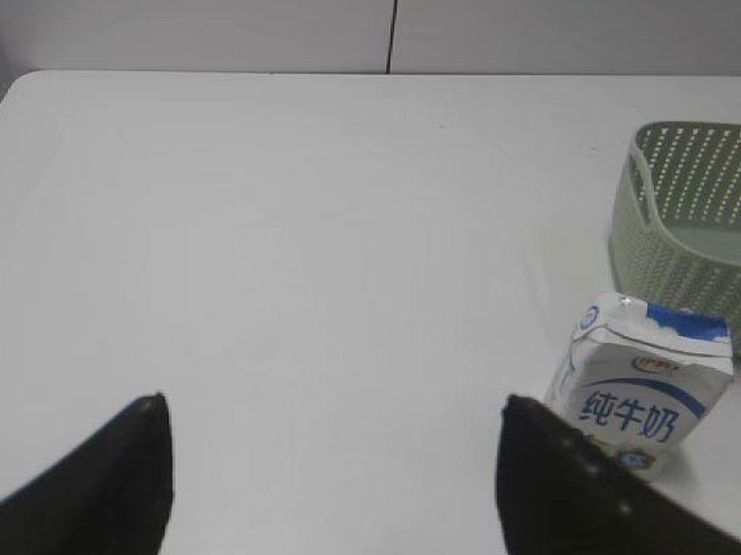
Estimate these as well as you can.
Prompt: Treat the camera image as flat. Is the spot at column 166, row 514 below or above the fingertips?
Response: In the camera image, the spot at column 166, row 514 is below the fingertips.

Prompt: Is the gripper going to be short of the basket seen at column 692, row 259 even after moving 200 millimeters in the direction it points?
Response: yes

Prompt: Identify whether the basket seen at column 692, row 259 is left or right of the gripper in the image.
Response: Hmm, right.

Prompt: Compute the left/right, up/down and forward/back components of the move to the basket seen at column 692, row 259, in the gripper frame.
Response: It's 217 millimeters to the right, 56 millimeters down and 268 millimeters forward.

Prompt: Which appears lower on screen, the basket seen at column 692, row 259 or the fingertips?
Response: In the image, the fingertips appear lower than the basket seen at column 692, row 259.

